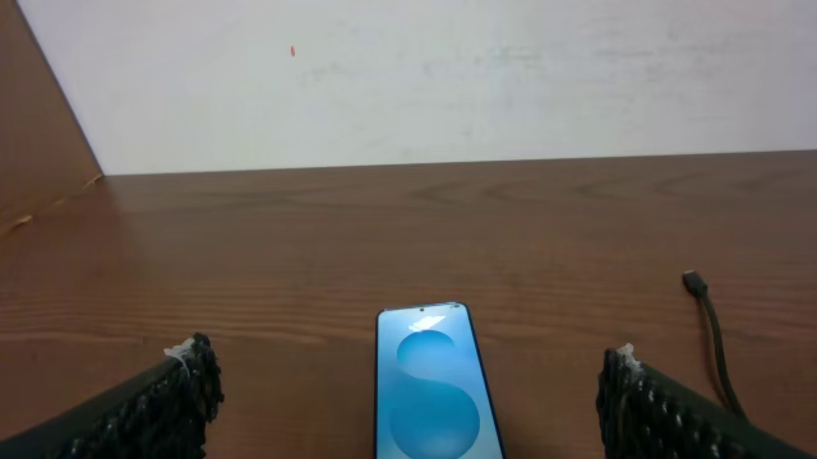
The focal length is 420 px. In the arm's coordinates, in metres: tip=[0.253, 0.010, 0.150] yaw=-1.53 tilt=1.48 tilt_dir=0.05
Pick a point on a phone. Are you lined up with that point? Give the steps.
Phone: at (435, 420)
Going straight down, the gripper lands: below the picture
Error right in the picture ≈ 0.005 m
Error up in the picture ≈ 0.088 m
Picture right, in the arm's axes = (cos(yaw), sin(yaw)) = (cos(-1.53), sin(-1.53)) = (0.041, -0.999)
Picture up, in the arm's axes = (-sin(yaw), cos(yaw)) = (0.999, 0.041)
Move = error right × picture right + error up × picture up = 0.005 × (0.041, -0.999) + 0.088 × (0.999, 0.041) = (0.088, -0.001) m
Goal = tip + move = (0.253, 0.010) + (0.088, -0.001) = (0.341, 0.009) m
Length of the move = √(0.088² + (-0.001)²) = 0.088 m
Lined up (within 0.02 m)? 0.088 ≥ 0.02, so no
